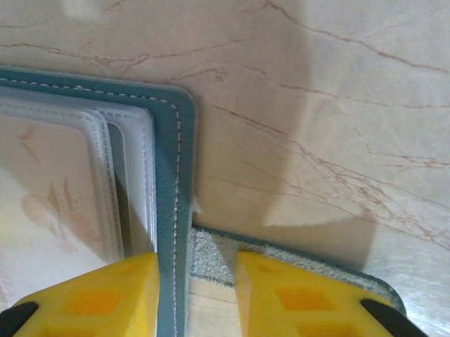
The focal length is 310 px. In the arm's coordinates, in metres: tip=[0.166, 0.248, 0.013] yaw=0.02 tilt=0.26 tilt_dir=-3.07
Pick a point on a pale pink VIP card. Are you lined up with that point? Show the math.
Pale pink VIP card: at (19, 172)
Spot straight below the gripper: (200, 257)
Error right in the picture: about -0.048 m
Error up in the picture: about 0.031 m
Picture right, in the arm's axes = (cos(yaw), sin(yaw)) = (cos(0.02), sin(0.02)) = (1.000, 0.020)
Picture up, in the arm's axes = (-sin(yaw), cos(yaw)) = (-0.020, 1.000)
Move = error right * picture right + error up * picture up = -0.048 * (1.000, 0.020) + 0.031 * (-0.020, 1.000) = (-0.049, 0.030) m
Target = tip + move = (0.166, 0.248) + (-0.049, 0.030) = (0.117, 0.278) m
Length of the move = sqrt((-0.049)^2 + 0.030^2) = 0.057 m
Lined up (within 0.02 m)? 0.057 >= 0.02, so no
